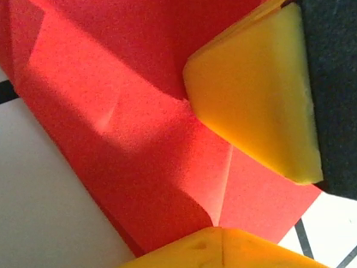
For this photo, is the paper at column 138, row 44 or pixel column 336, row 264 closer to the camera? paper at column 138, row 44
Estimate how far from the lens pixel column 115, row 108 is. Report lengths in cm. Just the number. 8.0
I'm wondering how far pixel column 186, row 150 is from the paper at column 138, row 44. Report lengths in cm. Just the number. 2.9
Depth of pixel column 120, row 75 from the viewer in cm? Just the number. 8.0
